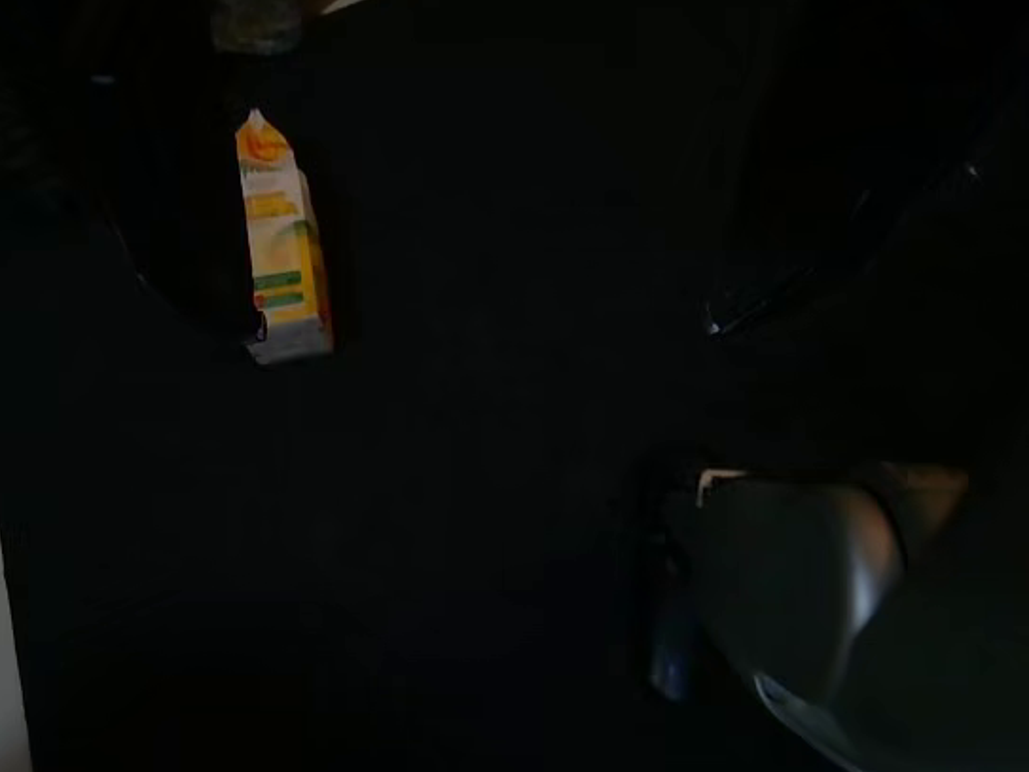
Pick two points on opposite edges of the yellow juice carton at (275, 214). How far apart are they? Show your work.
Real size ≈ 21.4 cm
Edges: (264, 119), (292, 356)
Apparent size = √((292 - 264)² + (356 - 119)²) = 239 px
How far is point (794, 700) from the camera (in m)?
0.27
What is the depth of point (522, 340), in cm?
64.9
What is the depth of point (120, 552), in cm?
62.9
